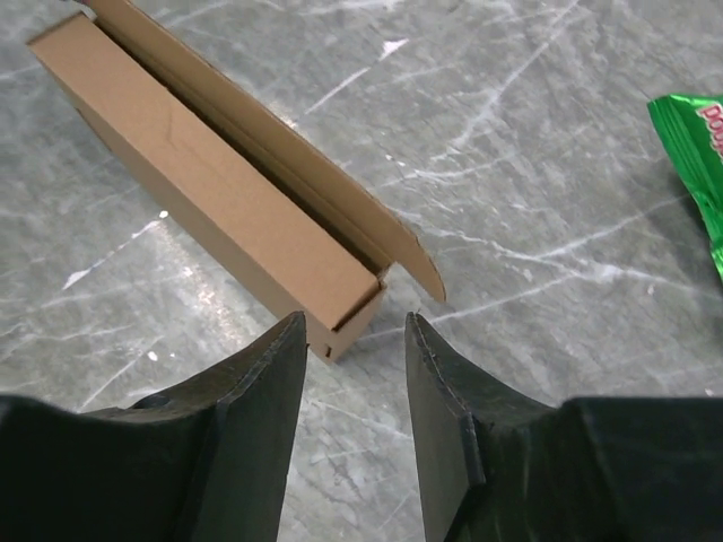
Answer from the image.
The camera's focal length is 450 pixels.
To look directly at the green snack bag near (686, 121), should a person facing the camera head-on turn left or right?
left
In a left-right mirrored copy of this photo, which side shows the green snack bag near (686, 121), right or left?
left
